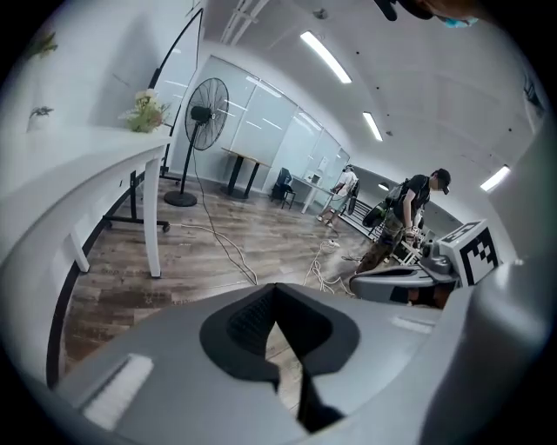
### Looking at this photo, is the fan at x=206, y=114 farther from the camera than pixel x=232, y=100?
No.

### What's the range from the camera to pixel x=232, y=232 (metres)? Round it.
Estimated at 1.3 m.

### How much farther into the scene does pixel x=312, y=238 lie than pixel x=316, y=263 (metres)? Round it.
by 0.6 m

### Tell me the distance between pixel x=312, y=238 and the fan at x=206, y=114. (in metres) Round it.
Around 2.2 m, point to point.

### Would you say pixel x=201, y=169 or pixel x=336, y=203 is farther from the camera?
Pixel x=336, y=203 sits farther back.

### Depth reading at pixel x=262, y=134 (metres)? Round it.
Estimated at 2.6 m.

